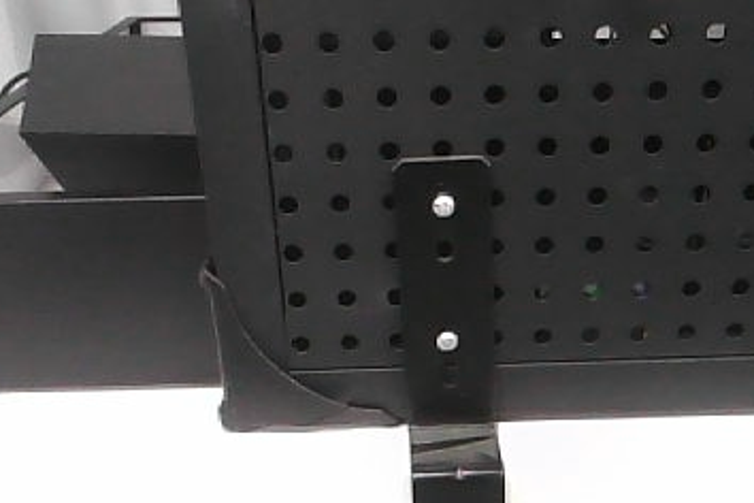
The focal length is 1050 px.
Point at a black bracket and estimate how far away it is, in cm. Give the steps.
Pixel: (441, 192)
Edge pixels: (406, 384), (492, 380)
Size in pixels = sqrt((492 - 406)^2 + (384 - 380)^2) = 86 px
Real size: about 2.8 cm
Distance from the camera = focal length * real size / size in pixels = 1050 * 2.8 / 86 = 34.2 cm
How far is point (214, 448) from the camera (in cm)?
35.7
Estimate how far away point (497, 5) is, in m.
0.300
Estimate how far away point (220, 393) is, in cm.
38.9
